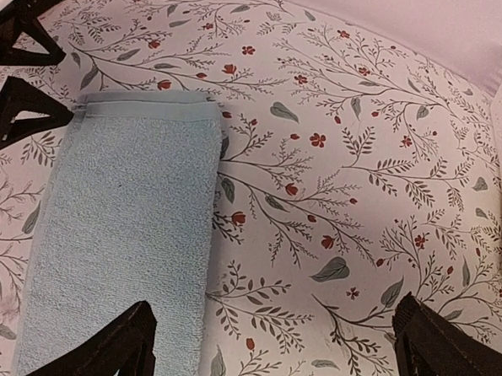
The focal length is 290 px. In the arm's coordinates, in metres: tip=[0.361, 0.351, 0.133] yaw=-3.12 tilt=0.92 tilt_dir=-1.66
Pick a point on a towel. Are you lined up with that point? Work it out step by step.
Towel: pixel (122, 236)
Going straight down, the gripper lands at: (252, 312)
Gap right in the picture ≈ -0.108 m
Gap up in the picture ≈ 0.054 m
Picture right, in the arm's axes = (cos(yaw), sin(yaw)) = (cos(-3.12), sin(-3.12)) = (-1.000, -0.022)
Picture up, in the arm's axes = (-sin(yaw), cos(yaw)) = (0.022, -1.000)
Move = gap right × picture right + gap up × picture up = -0.108 × (-1.000, -0.022) + 0.054 × (0.022, -1.000) = (0.109, -0.052) m
Goal = tip + move = (0.361, 0.351) + (0.109, -0.052) = (0.470, 0.299) m
Distance to move = √(0.109² + (-0.052)²) = 0.121 m
Lined up (within 0.02 m)? 0.121 ≥ 0.02, so no
